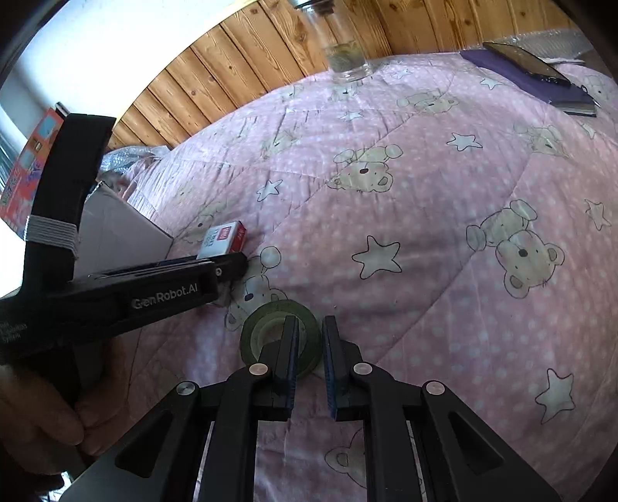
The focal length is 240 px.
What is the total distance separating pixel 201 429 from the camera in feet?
0.188

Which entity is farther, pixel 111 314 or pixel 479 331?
pixel 479 331

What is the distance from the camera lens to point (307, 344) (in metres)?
0.118

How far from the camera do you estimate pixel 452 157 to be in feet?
0.462

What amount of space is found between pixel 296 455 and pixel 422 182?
183 millimetres

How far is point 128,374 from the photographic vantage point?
0.182 metres

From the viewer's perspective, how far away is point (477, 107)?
152 mm

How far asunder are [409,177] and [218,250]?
0.496 feet

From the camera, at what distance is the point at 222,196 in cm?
24.8

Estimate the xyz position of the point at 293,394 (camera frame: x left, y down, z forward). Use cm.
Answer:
(0.5, 4.6, 7.4)

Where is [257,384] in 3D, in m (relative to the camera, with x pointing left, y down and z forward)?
(0.017, 0.041, 0.071)

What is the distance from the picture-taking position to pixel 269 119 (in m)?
0.317

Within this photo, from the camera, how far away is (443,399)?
5.7 cm

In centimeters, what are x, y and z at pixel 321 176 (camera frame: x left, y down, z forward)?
(-1.1, -7.0, 18.8)

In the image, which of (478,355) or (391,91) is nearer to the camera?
(478,355)

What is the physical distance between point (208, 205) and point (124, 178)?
2.059ft

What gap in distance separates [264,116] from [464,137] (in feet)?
1.005

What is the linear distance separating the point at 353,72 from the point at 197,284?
36.8 cm

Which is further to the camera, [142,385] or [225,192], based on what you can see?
[225,192]

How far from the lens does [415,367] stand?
95 millimetres

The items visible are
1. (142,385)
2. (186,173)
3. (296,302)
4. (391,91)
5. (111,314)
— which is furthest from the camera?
(186,173)

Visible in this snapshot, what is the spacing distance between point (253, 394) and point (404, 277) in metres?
0.093

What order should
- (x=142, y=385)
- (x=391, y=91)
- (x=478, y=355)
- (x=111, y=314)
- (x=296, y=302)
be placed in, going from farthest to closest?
(x=391, y=91) → (x=142, y=385) → (x=296, y=302) → (x=478, y=355) → (x=111, y=314)
